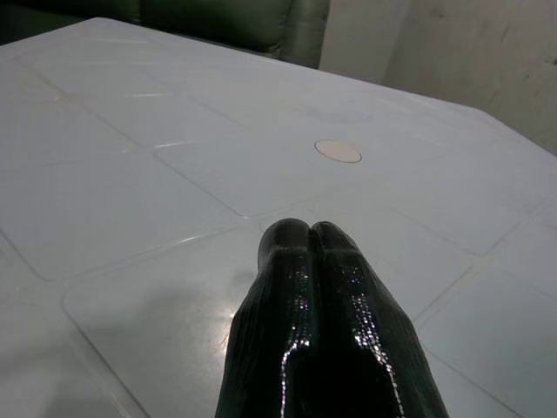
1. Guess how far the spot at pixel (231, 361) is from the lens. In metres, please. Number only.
0.064
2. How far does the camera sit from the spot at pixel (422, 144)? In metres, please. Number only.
0.430
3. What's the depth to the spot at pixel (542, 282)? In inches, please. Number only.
9.2
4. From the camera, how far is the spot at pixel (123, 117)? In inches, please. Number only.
11.5
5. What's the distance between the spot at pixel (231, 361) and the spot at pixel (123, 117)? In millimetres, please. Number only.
279
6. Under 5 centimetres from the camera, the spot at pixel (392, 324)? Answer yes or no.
No.
